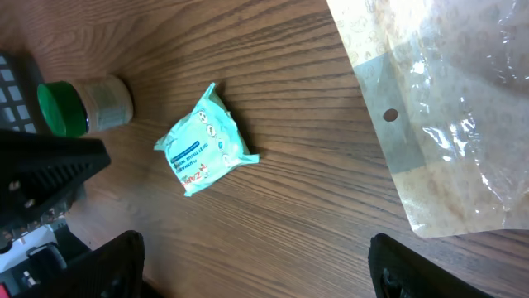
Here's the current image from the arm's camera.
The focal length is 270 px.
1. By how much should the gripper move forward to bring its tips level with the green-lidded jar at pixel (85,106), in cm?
22.3 cm forward.
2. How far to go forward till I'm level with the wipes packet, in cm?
Estimated 15.6 cm.
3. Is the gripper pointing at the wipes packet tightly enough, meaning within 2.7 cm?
No
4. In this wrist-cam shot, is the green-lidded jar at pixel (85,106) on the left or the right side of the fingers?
Left.
